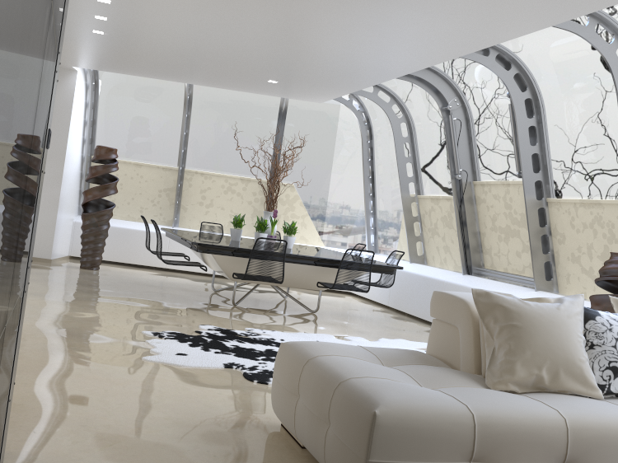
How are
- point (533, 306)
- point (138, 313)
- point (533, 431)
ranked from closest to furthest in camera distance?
1. point (533, 431)
2. point (533, 306)
3. point (138, 313)

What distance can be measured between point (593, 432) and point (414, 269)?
712 centimetres

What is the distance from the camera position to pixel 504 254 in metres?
8.85

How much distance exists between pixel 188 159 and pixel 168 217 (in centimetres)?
105

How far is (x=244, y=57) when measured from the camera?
8.30 m

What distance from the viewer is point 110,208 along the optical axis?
35.2 ft

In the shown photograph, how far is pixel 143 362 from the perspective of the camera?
5.22 meters

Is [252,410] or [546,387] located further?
[252,410]

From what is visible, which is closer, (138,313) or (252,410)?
(252,410)

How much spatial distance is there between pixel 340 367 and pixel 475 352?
828 millimetres

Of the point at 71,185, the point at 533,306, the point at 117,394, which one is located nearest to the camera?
the point at 533,306

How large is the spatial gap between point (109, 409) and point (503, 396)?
207 cm

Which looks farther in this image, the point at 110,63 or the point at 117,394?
the point at 110,63

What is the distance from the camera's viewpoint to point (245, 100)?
11879 millimetres

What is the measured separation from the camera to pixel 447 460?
2.96 meters

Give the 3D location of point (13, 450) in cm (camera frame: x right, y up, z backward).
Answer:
(-128, -94, -320)

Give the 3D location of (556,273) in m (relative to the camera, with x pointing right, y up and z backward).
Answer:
(2.69, -0.45, -7.94)

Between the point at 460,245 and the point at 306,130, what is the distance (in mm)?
3909

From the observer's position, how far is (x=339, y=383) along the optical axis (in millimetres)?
3299

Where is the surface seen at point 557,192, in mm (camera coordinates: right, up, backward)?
(2653, 419, -7776)

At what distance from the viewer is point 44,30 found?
159cm

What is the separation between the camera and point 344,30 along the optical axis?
6549 millimetres

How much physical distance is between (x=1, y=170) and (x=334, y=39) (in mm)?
6145
